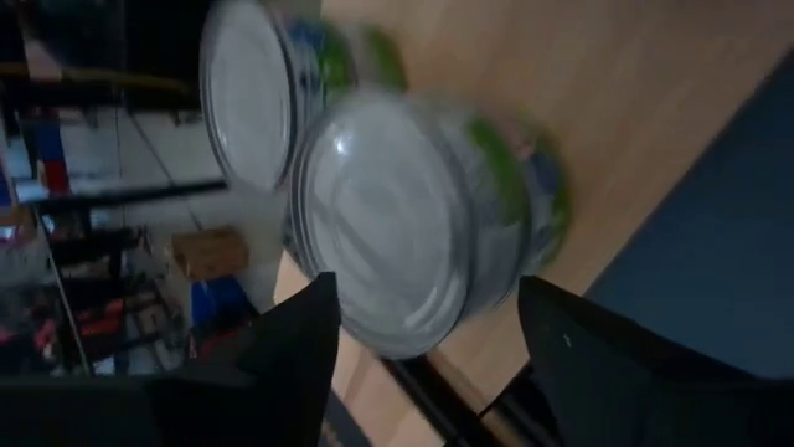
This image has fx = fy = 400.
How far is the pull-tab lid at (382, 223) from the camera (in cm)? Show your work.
Physical span ≈ 8.2 cm
Opposite edges: (334, 108), (433, 345)
Span in the image = √((433 − 334)² + (345 − 108)²) = 257 px
Distance = focal length × physical span ÷ span in the image = 400 × 8.2 ÷ 257 = 12.8 cm
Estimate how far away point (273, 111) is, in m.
0.16
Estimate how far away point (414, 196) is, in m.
0.12
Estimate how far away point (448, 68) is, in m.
0.17
